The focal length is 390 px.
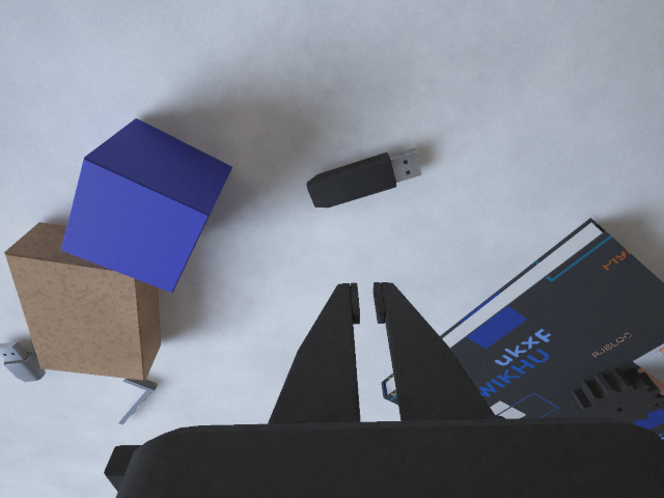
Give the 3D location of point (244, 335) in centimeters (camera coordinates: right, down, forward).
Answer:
(-5.5, 5.4, 24.4)

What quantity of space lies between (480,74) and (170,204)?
0.434 feet

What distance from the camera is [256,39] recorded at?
0.151 meters

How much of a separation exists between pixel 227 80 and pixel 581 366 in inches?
10.22

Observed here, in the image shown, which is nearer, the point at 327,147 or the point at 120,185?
the point at 120,185

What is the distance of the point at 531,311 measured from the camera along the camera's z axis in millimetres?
218

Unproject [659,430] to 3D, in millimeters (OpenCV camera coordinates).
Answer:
(242, 134, 289)

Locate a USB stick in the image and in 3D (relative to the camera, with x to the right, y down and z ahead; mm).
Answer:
(362, 178), at (14, -32, 177)

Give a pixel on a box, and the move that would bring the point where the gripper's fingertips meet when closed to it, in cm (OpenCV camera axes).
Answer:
[83, 309], offset (-13.2, 1.8, 6.8)

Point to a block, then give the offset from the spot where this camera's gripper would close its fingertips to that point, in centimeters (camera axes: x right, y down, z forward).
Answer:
(143, 203), offset (-7.8, -2.8, 1.6)

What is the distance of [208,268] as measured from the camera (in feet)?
0.701

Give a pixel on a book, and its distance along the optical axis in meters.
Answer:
(562, 329), 0.226 meters

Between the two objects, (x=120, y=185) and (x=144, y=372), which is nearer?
(x=120, y=185)

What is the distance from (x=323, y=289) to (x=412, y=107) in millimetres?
109

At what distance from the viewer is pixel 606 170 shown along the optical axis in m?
0.185

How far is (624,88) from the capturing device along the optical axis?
0.164m

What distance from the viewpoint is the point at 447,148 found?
0.583 ft

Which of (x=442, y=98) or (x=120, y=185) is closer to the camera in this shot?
(x=120, y=185)

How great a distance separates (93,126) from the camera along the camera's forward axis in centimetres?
16.9

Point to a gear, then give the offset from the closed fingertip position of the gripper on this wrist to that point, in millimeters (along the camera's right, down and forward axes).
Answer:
[617,396], offset (166, 79, 118)

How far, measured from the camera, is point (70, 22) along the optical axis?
0.482ft

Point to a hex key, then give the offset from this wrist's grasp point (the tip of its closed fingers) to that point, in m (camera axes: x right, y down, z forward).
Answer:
[139, 398], offset (-0.143, 0.091, 0.145)

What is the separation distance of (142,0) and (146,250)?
92 mm
